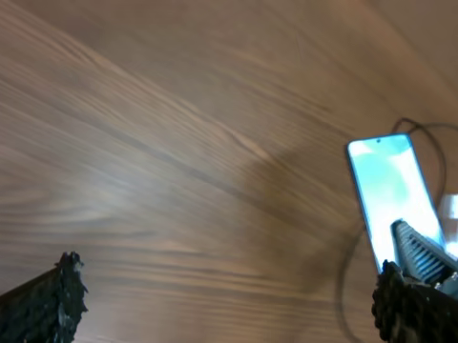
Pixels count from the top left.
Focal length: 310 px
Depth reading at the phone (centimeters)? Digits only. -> 30.9
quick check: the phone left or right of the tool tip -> right
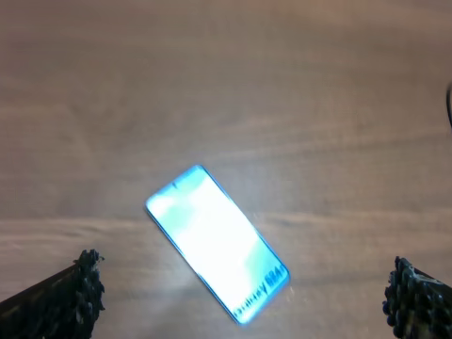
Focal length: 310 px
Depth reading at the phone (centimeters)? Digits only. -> 32.0
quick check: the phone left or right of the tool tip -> left
